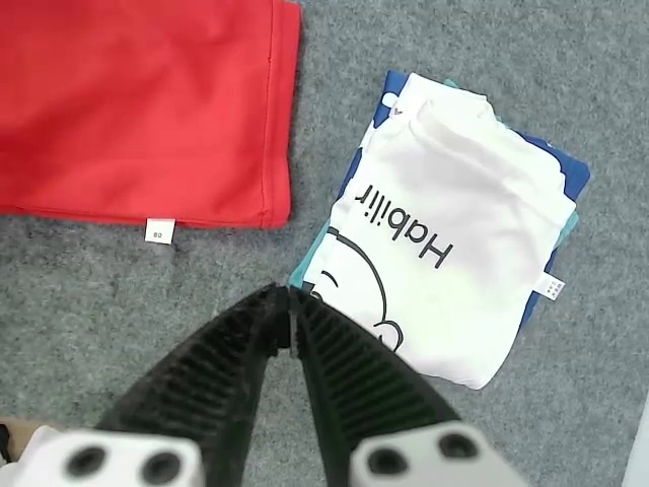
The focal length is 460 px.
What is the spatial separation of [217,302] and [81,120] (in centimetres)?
13.2

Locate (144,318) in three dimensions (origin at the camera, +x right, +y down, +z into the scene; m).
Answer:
(-0.107, 0.049, 0.284)

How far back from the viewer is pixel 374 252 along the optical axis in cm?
28.4

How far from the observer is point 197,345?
4.12 inches

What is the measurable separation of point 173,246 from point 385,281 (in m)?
0.134

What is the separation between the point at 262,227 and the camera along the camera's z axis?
0.286 meters

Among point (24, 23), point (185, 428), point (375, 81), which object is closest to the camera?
point (185, 428)

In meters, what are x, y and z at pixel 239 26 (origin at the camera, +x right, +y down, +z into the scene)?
(-0.048, -0.128, 0.280)

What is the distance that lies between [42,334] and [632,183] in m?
0.473

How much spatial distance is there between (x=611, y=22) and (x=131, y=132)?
394 mm

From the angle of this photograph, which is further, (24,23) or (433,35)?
(433,35)

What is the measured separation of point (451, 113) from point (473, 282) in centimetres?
11.2

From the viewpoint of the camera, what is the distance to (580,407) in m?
0.412

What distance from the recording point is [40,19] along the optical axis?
9.81 inches

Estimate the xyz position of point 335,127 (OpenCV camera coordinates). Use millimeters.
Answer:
(11, -75, 314)

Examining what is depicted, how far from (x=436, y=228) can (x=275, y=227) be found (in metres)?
0.104

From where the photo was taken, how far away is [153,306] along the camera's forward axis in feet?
0.937

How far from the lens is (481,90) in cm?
35.1

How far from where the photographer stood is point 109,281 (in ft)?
0.908

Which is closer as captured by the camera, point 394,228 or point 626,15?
point 394,228

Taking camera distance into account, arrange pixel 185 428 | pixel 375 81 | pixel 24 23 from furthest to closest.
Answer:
pixel 375 81
pixel 24 23
pixel 185 428

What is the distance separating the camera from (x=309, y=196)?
1.022 feet

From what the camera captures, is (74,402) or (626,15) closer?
(74,402)
